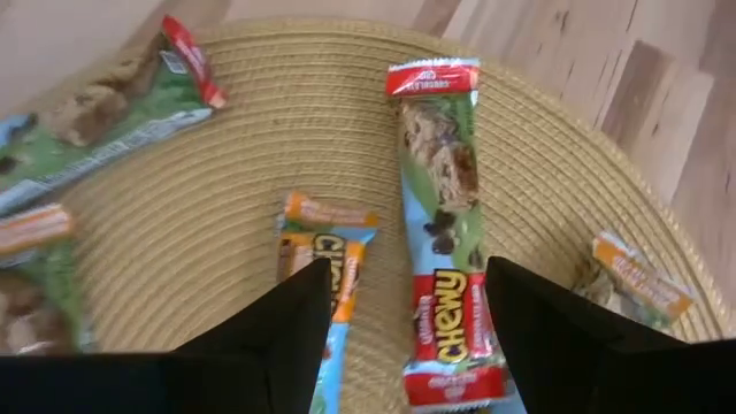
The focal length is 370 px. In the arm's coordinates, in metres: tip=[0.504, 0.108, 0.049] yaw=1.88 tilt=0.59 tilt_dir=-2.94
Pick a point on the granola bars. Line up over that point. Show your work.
Granola bars: pixel (443, 230)
Spot straight below the gripper: (389, 278)
Gap right in the picture: about 0.019 m
Gap up in the picture: about 0.018 m
Picture right, in the arm's axes = (cos(yaw), sin(yaw)) = (cos(1.88), sin(1.88)) = (-0.304, 0.953)
Picture up, in the arm's axes = (-sin(yaw), cos(yaw)) = (-0.953, -0.304)
Move = gap right * picture right + gap up * picture up = 0.019 * (-0.304, 0.953) + 0.018 * (-0.953, -0.304) = (-0.023, 0.013) m
Target = tip + move = (0.504, 0.108) + (-0.023, 0.013) = (0.481, 0.121) m
Distance to move = sqrt((-0.023)^2 + 0.013^2) = 0.026 m
Lined up before moving (within 0.02 m)? 0.026 >= 0.02, so no
